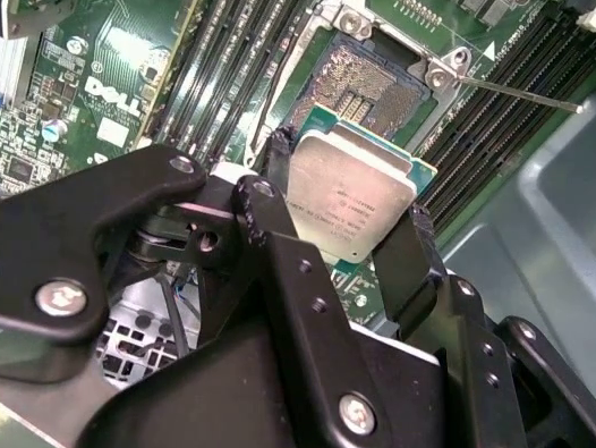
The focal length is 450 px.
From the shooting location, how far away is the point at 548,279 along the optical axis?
0.183 m

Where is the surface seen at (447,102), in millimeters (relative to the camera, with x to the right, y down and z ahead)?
(70, -57, 207)

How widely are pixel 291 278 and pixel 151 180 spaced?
0.038m

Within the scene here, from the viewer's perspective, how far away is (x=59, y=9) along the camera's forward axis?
0.158m

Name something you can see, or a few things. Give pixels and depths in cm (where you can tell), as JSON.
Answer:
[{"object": "thin locking lever", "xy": [516, 91]}, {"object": "cpu", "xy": [351, 204], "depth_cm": 14.8}]

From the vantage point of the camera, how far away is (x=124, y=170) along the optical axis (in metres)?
0.094

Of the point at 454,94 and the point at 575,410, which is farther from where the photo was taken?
the point at 454,94

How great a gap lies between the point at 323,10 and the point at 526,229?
0.135 meters

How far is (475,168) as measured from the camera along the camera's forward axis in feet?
0.733

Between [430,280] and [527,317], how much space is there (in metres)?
0.086

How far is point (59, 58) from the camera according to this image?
0.202 m

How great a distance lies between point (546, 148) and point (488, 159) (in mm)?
28

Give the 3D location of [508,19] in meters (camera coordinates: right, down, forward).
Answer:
(0.090, -0.087, 0.186)

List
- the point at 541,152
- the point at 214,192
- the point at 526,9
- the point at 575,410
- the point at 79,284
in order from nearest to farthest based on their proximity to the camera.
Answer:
the point at 79,284
the point at 575,410
the point at 214,192
the point at 526,9
the point at 541,152

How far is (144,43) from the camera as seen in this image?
197 mm

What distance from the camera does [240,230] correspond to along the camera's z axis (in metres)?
0.104

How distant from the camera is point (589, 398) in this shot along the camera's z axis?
0.097 metres

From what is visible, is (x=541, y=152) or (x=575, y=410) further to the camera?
(x=541, y=152)
